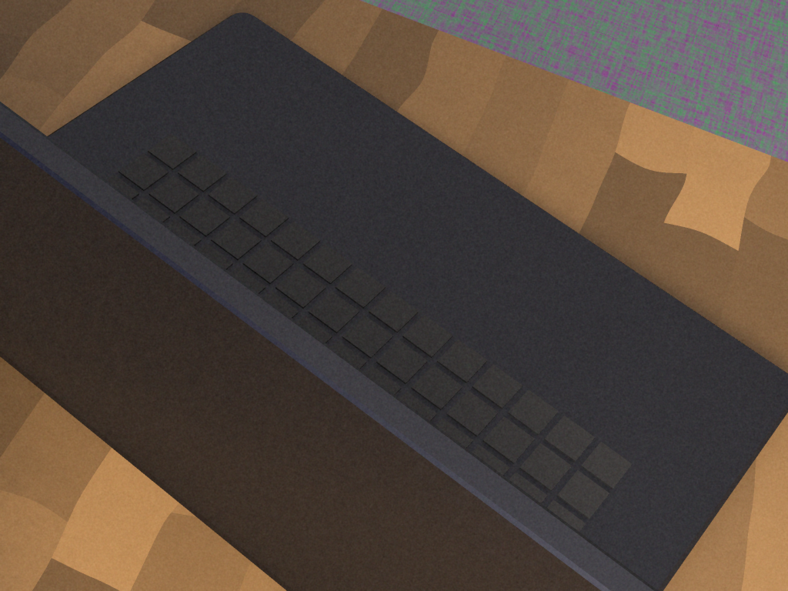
Estimate the distance between the camera and the laptop at (390, 298). Report lengths in m.
Answer:
Around 0.588 m.
How much distance separates the camera from pixel (222, 118)? Report lengths in m.
Answer:
Estimated at 0.639 m.
Depth of pixel (638, 366) from the viewer? Report lengths in m.
Answer:
Estimated at 0.590 m.
What distance is there between pixel (3, 32) and the laptop at (390, 298)? Report lengths in m.
Answer:
It's about 0.250 m.
is pixel (708, 328) closer than 1.1 m to the camera
Answer:
Yes.
